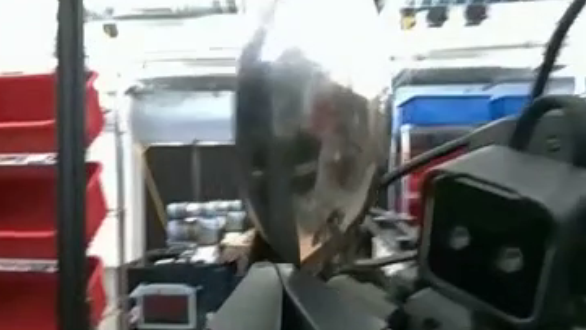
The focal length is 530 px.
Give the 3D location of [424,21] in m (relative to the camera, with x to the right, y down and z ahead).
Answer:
(1.070, -1.185, 4.622)

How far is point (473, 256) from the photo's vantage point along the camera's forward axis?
7.44 inches

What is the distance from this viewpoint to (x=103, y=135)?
6.390 feet

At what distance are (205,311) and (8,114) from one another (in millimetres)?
1430

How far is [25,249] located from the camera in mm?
1509

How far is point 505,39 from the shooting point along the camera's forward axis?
462.1 centimetres

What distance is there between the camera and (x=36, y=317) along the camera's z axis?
1.598 meters

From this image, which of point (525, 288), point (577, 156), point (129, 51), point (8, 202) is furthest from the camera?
point (129, 51)

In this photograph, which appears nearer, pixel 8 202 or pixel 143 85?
pixel 8 202

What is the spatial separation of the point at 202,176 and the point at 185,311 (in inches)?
68.52

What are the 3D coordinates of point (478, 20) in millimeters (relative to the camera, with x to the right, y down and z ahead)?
(1496, -1183, 4618)

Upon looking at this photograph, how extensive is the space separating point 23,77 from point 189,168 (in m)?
2.490

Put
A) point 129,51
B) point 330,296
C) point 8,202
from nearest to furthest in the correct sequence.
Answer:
point 330,296, point 8,202, point 129,51

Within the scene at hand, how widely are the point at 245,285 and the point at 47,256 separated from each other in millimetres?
1620

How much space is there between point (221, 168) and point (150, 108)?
3.040 feet

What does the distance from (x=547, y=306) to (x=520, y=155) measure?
0.203ft

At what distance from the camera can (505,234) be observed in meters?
0.180

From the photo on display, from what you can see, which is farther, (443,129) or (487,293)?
(443,129)

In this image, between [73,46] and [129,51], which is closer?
[73,46]

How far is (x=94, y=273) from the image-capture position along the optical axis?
5.853 ft

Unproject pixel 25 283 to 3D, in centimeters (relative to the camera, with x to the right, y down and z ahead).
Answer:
(-90.0, 39.7, 164.1)

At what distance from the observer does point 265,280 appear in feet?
0.317

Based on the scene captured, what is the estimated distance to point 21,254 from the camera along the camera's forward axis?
4.980 ft
